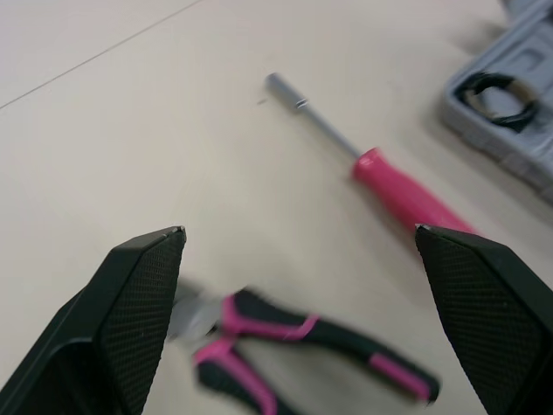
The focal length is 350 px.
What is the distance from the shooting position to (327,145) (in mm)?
221

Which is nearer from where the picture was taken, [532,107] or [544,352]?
[544,352]

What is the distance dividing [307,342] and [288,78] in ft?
0.607

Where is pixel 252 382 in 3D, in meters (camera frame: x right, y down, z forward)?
(-0.011, 0.076, 0.147)

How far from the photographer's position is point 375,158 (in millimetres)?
191

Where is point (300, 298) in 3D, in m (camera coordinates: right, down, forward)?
(0.012, 0.047, 0.177)

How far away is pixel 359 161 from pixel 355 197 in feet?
0.072

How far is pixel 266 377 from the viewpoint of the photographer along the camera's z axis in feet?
0.528

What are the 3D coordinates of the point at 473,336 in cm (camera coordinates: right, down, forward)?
(4.3, 2.8, 7.4)

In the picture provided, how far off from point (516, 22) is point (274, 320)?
0.809 ft

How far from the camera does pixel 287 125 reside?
0.232 metres

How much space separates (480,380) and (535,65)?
239 mm

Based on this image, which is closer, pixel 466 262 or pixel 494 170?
pixel 466 262

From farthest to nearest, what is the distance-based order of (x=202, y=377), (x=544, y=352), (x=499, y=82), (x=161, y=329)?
(x=499, y=82) → (x=202, y=377) → (x=161, y=329) → (x=544, y=352)

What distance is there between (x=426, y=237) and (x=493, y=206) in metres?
0.126

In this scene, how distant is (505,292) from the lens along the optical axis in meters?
0.064

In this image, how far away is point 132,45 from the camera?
29.2 centimetres

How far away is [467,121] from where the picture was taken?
0.201m

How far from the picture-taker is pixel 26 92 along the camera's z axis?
0.907ft

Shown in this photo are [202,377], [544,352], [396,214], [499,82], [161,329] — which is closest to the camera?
[544,352]

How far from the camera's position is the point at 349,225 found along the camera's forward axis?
0.194 meters

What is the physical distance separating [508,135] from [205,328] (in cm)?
19.7

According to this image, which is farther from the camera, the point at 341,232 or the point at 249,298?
the point at 341,232
